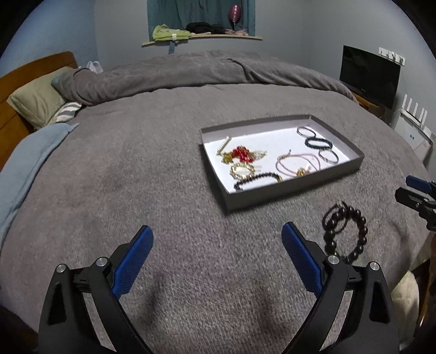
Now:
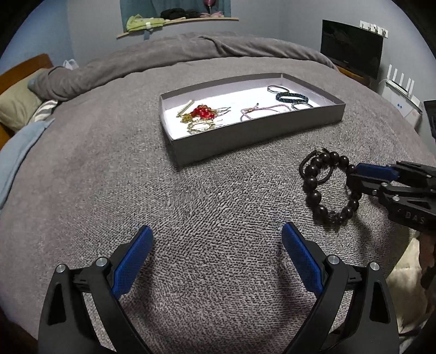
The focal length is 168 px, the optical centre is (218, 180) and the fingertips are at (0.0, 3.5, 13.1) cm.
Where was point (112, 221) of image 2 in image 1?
[172, 258]
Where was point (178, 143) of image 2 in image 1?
[231, 196]
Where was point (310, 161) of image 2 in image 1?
[331, 213]
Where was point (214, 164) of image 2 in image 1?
[257, 212]
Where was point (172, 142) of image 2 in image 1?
[227, 194]
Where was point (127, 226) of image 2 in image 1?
[188, 264]
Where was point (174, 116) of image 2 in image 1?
[215, 153]
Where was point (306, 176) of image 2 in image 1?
[327, 227]
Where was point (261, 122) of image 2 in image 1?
[298, 180]
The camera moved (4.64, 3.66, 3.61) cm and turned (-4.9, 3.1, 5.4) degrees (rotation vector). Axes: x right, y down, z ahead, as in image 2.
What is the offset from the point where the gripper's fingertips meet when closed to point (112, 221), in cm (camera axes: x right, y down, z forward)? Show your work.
Same point in image 1: (172, 258)
Lens distortion: too large to triangulate
Estimated depth ≈ 12.9 cm
Right of the camera ≈ -9.6 cm
Down from the camera ≈ 3.8 cm
From the fingertips = (right, down, depth) - fingertips = (-9.6, 3.8, 12.9) - (0.0, 3.5, 13.1) = (-9.6, 0.3, -0.2) cm
Between the fingers? no
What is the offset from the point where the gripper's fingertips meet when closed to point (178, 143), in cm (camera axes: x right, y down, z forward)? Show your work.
Same point in image 1: (231, 196)
Lens distortion: small
Without the rotation = (231, 196) rotated by (4.9, -3.1, -5.4) degrees = (223, 181)
Shift in x = 223 - 178 = 45 px
Pixels from centre = 223 - 218 = 5 px
Depth = (focal length * move right - pixels from centre * move ahead) / shift = (168 * 4.64 - 5 * 3.61) / 45 = (779.52 - 18.05) / 45 = 761.47 / 45 = 16.9 cm
Right of the camera = (x - centre x) * depth / focal length = (178 - 218) * 16.9 / 168 = -4.0 cm
Down from the camera = (y - centre y) * depth / focal length = (143 - 180) * 16.9 / 168 = -3.7 cm
From the fingertips = (right, down, depth) - fingertips = (-4.0, -3.7, 16.9) - (0.0, 3.5, 13.1) = (-4.0, -7.2, 3.8) cm
Between the fingers? no
